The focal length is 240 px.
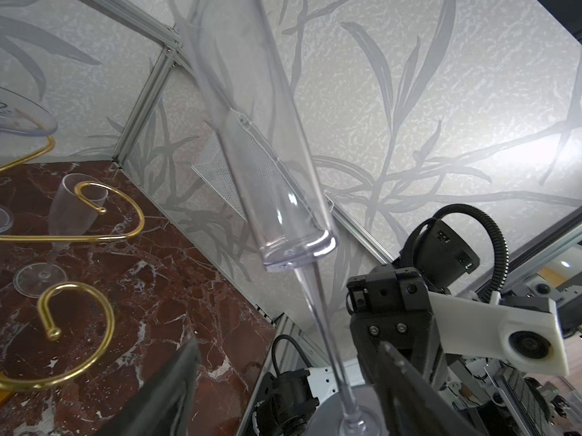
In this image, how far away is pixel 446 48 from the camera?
56.3cm

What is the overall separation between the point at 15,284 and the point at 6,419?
0.615 ft

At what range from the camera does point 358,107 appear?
63.0 centimetres

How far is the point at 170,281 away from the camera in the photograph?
598mm

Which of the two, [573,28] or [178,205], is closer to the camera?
[573,28]

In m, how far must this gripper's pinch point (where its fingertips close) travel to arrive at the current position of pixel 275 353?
0.653

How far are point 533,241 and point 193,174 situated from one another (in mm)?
937

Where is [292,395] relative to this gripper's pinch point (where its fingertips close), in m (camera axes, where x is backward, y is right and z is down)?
(-0.356, 0.004, 0.254)

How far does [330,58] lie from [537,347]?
64.4cm

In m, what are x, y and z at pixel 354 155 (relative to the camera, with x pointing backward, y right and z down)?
(-0.658, 0.170, -0.156)

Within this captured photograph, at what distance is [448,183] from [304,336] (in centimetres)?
59.9

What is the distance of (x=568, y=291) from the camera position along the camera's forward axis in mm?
588

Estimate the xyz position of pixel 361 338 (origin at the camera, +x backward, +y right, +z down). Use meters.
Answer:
(-0.200, 0.057, 0.091)

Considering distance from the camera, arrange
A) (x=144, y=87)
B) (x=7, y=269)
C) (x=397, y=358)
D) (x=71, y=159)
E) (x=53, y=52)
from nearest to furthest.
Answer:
(x=397, y=358)
(x=7, y=269)
(x=53, y=52)
(x=71, y=159)
(x=144, y=87)

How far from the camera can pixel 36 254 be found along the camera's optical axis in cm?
43.8

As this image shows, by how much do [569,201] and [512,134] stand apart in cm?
19.8

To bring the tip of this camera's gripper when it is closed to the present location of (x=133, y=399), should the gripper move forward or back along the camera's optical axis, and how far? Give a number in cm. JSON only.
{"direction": "back", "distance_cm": 2.8}

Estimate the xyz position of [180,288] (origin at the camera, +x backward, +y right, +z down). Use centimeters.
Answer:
(-60.6, -27.8, 16.4)

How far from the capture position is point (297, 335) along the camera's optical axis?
0.787 metres

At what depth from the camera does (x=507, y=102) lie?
0.561 m

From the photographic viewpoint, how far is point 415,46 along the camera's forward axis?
0.574 meters

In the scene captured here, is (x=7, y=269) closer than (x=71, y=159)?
Yes

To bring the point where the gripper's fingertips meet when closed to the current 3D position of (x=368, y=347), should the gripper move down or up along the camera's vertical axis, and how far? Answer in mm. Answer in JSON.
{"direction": "down", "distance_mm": 44}

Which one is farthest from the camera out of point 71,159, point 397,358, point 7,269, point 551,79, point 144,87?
point 144,87

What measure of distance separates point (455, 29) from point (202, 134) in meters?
0.681

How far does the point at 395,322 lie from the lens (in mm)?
202

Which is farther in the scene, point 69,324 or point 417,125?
point 417,125
